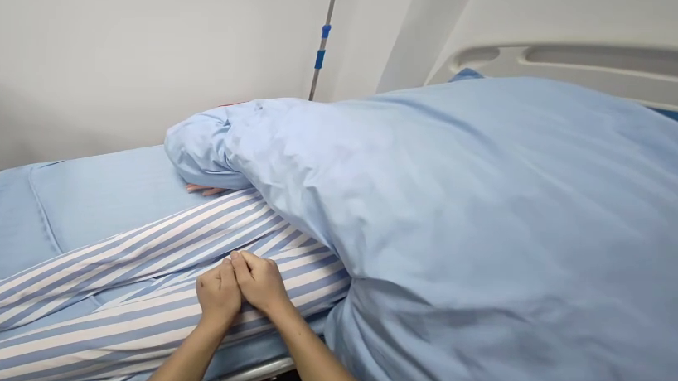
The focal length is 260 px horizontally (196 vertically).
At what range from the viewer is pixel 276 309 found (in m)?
0.355

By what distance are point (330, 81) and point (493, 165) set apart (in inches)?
48.64

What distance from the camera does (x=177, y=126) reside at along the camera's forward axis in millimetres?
599

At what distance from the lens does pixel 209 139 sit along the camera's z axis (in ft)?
1.731

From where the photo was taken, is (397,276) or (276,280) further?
(276,280)

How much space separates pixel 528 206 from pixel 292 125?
309mm

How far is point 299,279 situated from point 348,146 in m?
0.279

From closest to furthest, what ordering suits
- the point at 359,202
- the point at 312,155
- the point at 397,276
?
the point at 397,276
the point at 359,202
the point at 312,155

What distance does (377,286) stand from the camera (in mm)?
351

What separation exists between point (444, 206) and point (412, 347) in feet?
0.626

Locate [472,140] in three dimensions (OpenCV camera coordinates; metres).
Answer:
(0.158, -0.091, 0.439)

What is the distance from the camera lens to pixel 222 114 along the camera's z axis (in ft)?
1.987

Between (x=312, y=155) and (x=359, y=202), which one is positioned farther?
(x=312, y=155)

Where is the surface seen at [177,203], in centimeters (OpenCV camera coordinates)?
(-44.6, 6.1, 66.2)

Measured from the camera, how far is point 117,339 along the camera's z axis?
292 millimetres

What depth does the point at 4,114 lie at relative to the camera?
2.185 ft

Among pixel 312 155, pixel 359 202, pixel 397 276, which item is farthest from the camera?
pixel 312 155

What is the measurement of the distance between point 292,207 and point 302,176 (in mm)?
64

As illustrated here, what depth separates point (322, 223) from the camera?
1.269 ft

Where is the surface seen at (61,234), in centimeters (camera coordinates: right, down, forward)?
(-67.2, 16.9, 45.7)

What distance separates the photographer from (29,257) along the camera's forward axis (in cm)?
38.4

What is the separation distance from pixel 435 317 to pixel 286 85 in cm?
142.9
